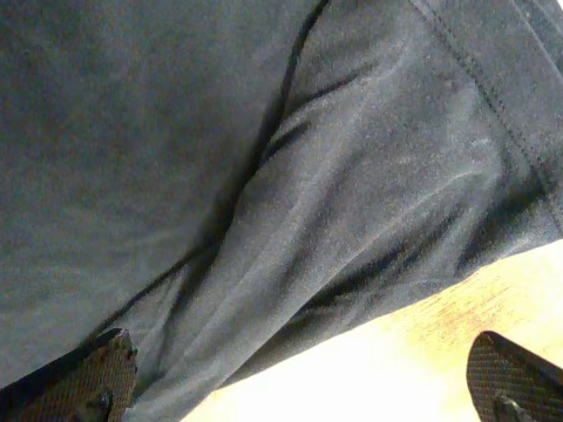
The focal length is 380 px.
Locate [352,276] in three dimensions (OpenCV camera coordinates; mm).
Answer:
(38, 35, 203)

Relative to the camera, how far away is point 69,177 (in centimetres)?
20.7

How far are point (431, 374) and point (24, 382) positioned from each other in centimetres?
22.3

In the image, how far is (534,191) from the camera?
0.534 feet

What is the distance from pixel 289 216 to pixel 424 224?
0.07 meters

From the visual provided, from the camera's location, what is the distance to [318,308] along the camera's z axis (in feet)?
0.72

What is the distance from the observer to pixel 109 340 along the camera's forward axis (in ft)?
0.28

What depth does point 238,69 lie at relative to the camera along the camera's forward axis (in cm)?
16.3

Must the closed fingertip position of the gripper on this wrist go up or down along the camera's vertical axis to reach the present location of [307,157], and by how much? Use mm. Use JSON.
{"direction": "up", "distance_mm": 59}

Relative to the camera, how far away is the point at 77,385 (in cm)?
7.4

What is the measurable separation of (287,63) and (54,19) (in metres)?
0.10

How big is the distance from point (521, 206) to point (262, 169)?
0.12 metres

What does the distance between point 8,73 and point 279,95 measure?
130 millimetres

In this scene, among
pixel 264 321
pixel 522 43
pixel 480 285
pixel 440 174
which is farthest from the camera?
pixel 264 321

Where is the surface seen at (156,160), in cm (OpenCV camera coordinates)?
(-6.1, -2.5, 19.1)

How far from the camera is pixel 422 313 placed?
0.21m

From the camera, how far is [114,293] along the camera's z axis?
0.24m

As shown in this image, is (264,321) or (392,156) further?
(264,321)

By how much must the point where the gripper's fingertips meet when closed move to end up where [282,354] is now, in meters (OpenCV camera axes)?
(-0.004, 0.057, 0.148)

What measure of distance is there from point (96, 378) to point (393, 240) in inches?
5.71

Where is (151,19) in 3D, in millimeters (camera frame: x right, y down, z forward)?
(-54, -80, 160)

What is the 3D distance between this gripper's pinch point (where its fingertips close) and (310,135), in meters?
0.10

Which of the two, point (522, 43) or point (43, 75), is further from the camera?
point (43, 75)

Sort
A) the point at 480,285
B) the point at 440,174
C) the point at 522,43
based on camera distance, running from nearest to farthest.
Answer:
the point at 522,43 < the point at 440,174 < the point at 480,285

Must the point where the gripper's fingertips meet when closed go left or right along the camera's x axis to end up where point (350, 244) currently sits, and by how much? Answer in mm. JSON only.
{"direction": "right", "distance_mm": 31}

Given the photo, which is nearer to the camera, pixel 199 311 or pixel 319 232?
pixel 319 232

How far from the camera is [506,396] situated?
77 mm
